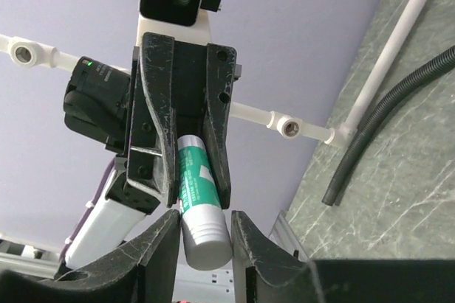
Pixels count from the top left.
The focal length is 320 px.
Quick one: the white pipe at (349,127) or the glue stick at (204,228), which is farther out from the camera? white pipe
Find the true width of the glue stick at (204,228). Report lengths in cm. 1.8
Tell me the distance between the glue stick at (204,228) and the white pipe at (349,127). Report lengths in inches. 22.3
